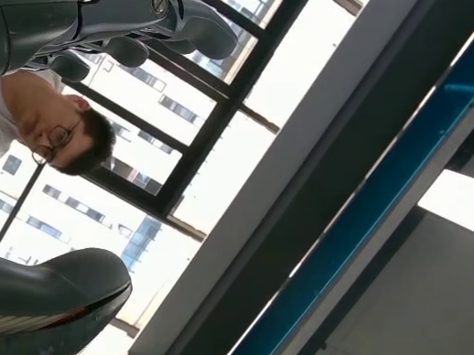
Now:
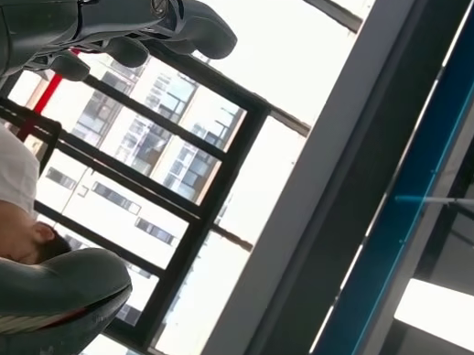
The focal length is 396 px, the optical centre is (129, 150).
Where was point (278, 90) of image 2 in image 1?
out of view
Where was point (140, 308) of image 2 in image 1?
[161, 182]
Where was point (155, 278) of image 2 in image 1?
[177, 154]
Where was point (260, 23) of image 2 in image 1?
out of view
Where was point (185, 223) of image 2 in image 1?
[212, 102]
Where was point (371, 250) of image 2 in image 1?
[410, 138]
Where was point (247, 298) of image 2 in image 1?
[266, 178]
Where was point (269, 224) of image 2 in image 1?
[299, 108]
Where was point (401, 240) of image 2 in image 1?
[442, 130]
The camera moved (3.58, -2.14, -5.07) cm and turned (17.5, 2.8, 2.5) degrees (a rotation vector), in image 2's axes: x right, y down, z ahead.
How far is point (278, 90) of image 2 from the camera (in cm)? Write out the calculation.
Match in image 1: out of view, so can't triangulate
Depth by eye ≈ 241.8 cm
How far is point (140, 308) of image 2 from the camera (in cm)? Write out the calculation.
Match in image 1: (161, 182)
Lens distortion: small
Corrected for the turn = (161, 182) rotated by (-17.5, -2.8, -2.5) degrees = (147, 309)
Parallax in x = 147 - 140 = 7 px, too small to triangulate
Depth by eye ≈ 223.9 cm
